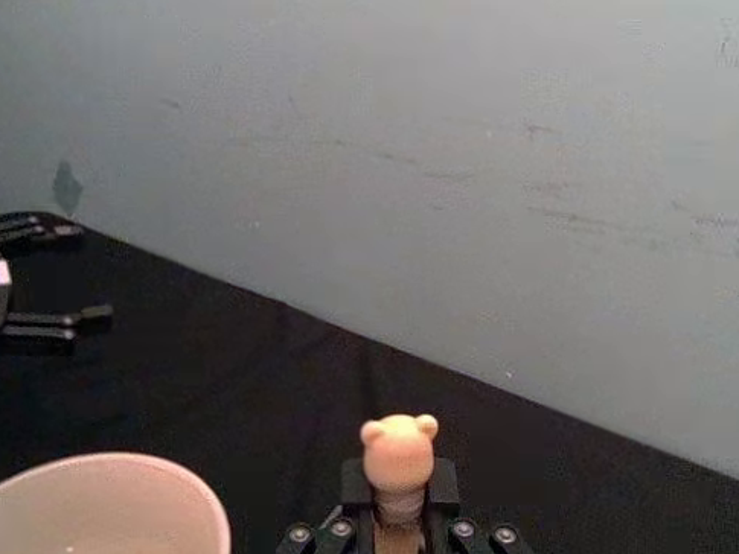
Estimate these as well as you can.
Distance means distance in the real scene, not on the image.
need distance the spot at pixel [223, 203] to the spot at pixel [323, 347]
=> 20 centimetres.
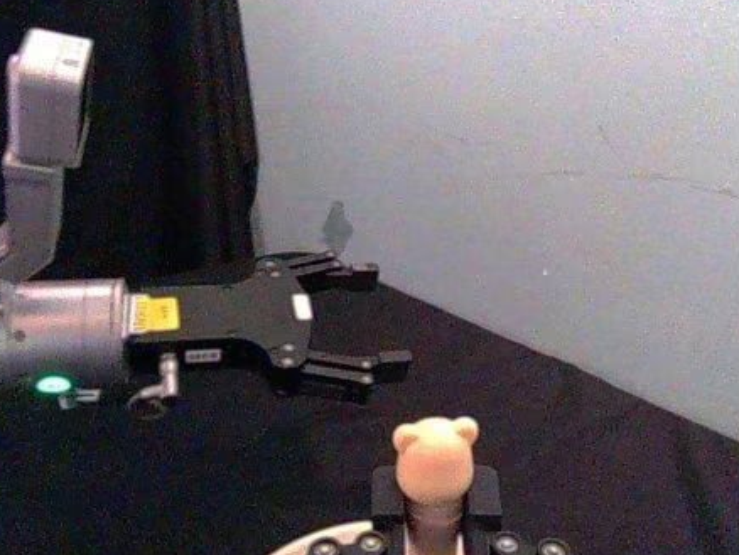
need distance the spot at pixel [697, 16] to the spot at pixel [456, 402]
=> 33 centimetres.
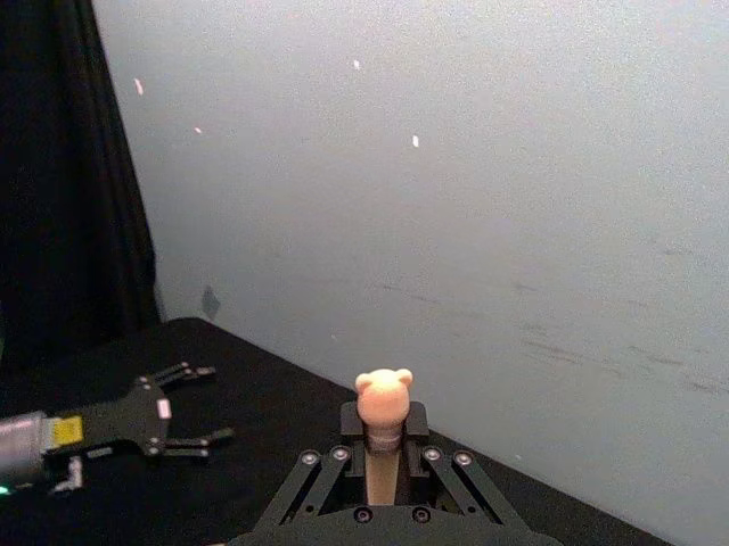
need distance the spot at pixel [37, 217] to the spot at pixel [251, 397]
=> 59 centimetres.
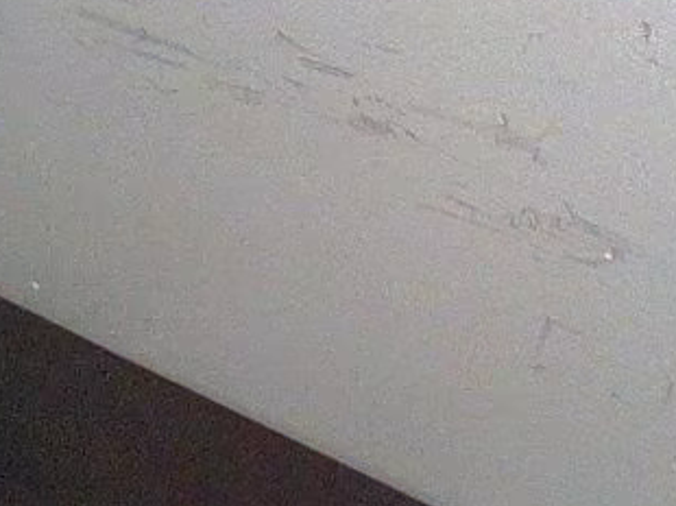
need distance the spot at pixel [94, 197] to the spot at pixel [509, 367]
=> 23 centimetres.
